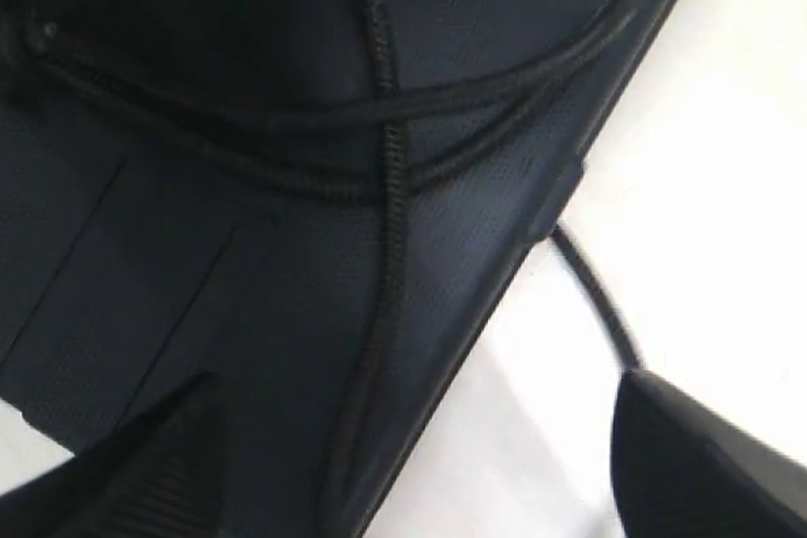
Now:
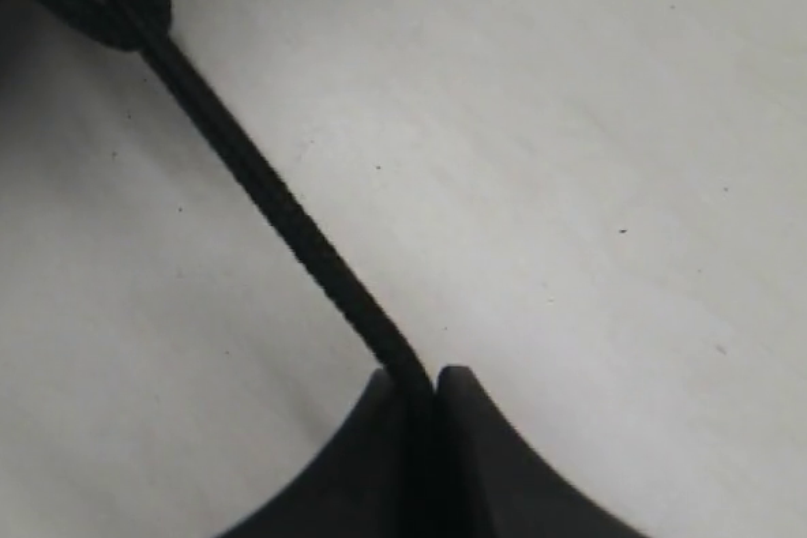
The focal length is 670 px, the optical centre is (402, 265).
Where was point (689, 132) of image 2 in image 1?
out of view
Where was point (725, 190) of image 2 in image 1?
out of view
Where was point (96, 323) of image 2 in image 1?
hidden
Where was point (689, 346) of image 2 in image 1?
out of view
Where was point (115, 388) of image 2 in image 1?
hidden
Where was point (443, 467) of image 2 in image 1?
on the gripper
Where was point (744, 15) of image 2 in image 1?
out of view
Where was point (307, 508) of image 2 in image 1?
on the gripper
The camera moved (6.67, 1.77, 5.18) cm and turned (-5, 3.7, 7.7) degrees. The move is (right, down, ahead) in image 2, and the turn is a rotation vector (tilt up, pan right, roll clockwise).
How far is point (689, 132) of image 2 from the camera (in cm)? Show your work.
In image 1: out of view, so can't triangulate
Depth: about 20.6 cm
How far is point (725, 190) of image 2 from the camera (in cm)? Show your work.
In image 1: out of view, so can't triangulate
Depth: about 20.6 cm
